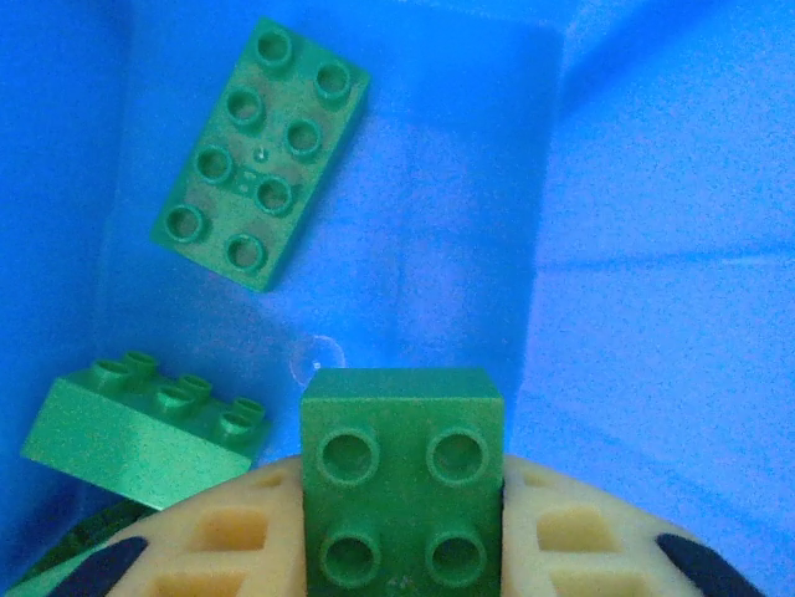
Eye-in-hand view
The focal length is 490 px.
| the long green lego @ (291, 102) L/R of the fingertips | Left |
| the blue bin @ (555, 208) horizontal side vs hand | Right |
| remaining stroke from fingertips to the long green lego @ (291, 102) | 64 mm |
| tool-frame planar end effector move to the green brick @ (401, 444) | Right by 0 mm, then up by 21 mm |
| vertical aim offset for the blue bin, gripper frame | Up by 33 mm |
| EE-frame vertical error the long green lego @ (291, 102) | Up by 63 mm |
| the blue bin forward offset from the fingertips along the gripper's axis | 74 mm |
